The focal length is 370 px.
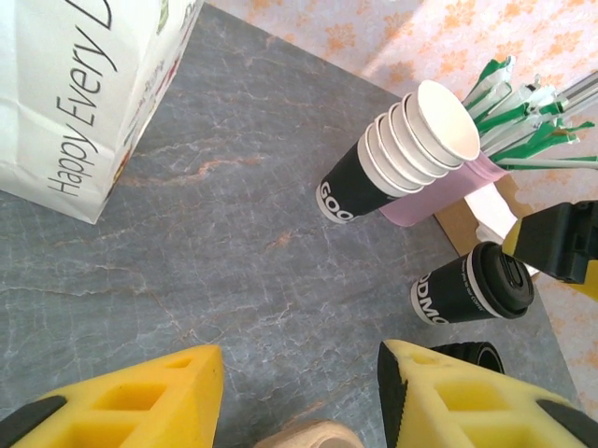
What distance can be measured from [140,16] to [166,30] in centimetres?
3.2

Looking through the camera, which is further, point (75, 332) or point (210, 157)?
point (210, 157)

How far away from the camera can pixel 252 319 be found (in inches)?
13.58

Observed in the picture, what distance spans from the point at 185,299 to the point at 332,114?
1.196 ft

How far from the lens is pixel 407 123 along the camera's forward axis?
0.329 m

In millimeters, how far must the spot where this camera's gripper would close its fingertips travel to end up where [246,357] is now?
251

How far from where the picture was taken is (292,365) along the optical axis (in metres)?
0.348

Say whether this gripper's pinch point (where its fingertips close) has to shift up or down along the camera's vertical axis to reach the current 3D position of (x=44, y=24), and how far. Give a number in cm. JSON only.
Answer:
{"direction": "up", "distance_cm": 12.2}

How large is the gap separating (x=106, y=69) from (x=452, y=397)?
0.191 metres

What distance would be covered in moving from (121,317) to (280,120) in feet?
1.023

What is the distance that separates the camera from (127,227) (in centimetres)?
31.6

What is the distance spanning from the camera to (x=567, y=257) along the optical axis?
277 mm

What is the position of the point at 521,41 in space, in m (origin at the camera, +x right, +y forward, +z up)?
(0.395, 0.632, 0.319)

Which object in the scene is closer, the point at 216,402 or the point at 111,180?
the point at 216,402

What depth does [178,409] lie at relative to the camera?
0.066 meters

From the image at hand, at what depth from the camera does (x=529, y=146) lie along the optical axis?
37.8cm

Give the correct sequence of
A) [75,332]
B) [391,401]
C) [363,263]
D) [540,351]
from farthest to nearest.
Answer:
1. [540,351]
2. [363,263]
3. [75,332]
4. [391,401]

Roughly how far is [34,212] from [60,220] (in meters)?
0.018

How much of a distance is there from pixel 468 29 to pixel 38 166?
65.1cm

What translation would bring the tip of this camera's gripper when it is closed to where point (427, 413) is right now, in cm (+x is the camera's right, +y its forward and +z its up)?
(2.0, -3.5, 0.4)

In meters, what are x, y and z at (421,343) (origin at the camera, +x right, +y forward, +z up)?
(0.159, 0.457, -0.148)

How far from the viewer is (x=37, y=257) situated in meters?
0.271

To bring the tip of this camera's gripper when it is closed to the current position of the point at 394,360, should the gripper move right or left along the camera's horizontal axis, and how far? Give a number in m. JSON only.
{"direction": "right", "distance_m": 0.020}

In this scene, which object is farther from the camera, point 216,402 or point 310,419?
point 310,419

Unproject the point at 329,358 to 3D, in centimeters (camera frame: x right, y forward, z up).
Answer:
(3.6, 37.4, -13.7)

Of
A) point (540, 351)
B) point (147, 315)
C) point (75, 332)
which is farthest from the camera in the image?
point (540, 351)

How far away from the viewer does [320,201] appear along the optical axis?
0.451 metres
